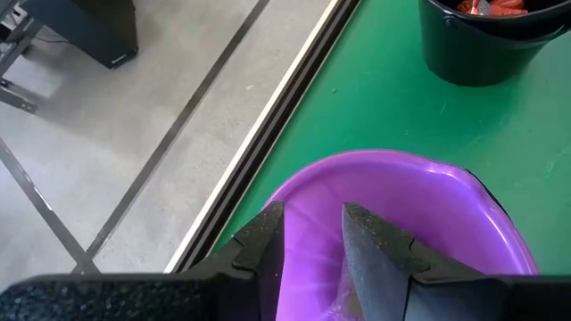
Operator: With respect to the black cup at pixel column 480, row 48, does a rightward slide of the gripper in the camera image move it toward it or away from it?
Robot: toward it
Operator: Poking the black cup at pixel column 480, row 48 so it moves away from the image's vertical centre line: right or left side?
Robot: left
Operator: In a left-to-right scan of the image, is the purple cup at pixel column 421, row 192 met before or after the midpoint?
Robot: after
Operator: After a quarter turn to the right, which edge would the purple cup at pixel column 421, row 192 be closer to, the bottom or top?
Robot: bottom
